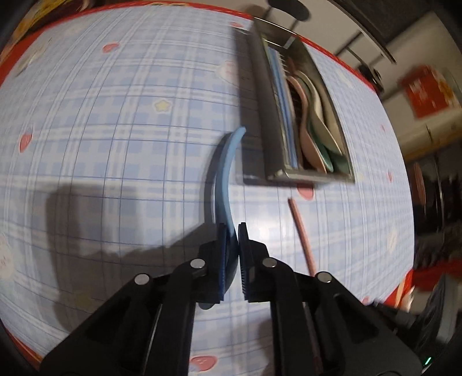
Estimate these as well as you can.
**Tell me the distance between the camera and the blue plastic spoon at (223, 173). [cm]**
The blue plastic spoon at (223, 173) appears at a camera distance of 13.4 centimetres.

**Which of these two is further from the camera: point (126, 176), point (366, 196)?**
Seen from the camera, of point (126, 176) and point (366, 196) the further one is point (366, 196).

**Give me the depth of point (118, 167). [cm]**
From the viewpoint of this photo, point (118, 167) is 12.4 centimetres away.

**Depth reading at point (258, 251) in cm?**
Looking through the camera, point (258, 251) is about 9.0 centimetres away.

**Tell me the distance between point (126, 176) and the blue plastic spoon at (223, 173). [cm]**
From point (126, 176) to the blue plastic spoon at (223, 173) it is 7.9 centimetres.

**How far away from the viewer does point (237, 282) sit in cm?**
The camera sees point (237, 282) at a depth of 13.4 centimetres.

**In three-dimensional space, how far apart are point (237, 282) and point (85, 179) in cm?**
Point (85, 179) lies at a distance from point (237, 282) of about 15.5 centimetres.

